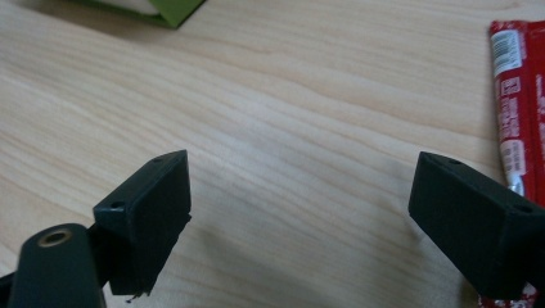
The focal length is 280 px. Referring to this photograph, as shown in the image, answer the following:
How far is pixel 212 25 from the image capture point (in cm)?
17.5

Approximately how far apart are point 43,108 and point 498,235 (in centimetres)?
19.6

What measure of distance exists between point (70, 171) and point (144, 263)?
0.281ft

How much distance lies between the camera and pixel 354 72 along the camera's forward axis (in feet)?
0.48

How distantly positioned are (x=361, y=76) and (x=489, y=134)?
6.2cm

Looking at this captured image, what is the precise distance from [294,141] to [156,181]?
68mm

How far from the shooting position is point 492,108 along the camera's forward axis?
0.13m

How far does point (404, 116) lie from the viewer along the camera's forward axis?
0.13 meters

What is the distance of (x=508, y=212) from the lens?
0.06 meters

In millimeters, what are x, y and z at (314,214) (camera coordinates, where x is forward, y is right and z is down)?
(108, 16, 24)

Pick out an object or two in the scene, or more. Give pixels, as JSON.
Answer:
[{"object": "green box", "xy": [162, 12]}]

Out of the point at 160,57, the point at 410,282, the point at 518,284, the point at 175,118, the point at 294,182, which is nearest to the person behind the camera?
the point at 518,284

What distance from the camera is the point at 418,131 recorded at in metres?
0.12

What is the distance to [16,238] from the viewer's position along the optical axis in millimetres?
110

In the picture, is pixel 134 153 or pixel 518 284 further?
pixel 134 153

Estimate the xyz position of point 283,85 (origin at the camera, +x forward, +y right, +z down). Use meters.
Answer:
(0.144, 0.006, -0.035)

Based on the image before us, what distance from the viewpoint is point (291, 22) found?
6.75 inches

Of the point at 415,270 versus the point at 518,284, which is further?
the point at 415,270
